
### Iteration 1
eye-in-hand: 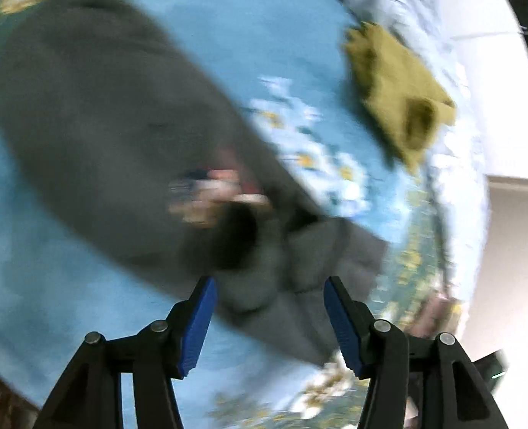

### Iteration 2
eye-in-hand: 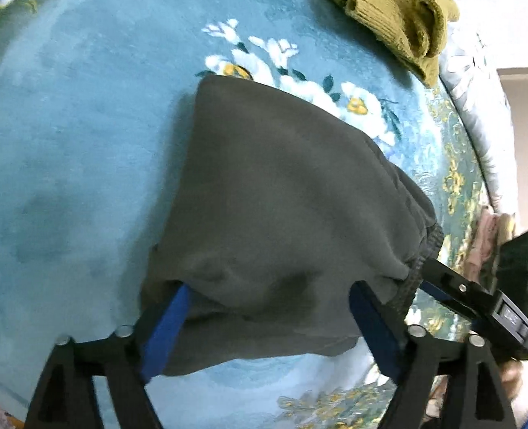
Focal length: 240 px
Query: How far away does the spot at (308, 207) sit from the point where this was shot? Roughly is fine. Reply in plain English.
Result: It's about 14cm away.
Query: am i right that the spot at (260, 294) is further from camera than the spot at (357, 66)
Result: No.
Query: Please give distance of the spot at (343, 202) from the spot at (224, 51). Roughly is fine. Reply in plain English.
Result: approx 16cm
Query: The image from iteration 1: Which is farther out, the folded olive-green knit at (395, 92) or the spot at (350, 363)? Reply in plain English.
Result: That's the folded olive-green knit at (395, 92).
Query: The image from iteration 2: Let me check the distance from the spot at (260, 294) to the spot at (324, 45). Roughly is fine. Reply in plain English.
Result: It's about 25cm.
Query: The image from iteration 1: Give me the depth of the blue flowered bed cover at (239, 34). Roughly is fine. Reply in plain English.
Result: The depth is 21cm.
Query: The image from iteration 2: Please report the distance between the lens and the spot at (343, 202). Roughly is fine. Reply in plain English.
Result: 14cm.
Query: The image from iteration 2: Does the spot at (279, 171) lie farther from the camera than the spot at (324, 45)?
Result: No.
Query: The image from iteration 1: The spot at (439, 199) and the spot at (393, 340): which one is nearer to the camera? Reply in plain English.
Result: The spot at (393, 340), by the look of it.
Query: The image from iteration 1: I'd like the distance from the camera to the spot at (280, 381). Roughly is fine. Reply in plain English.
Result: The camera is 27cm from the spot at (280, 381).
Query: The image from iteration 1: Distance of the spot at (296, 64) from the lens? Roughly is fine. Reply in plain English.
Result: Roughly 26cm.
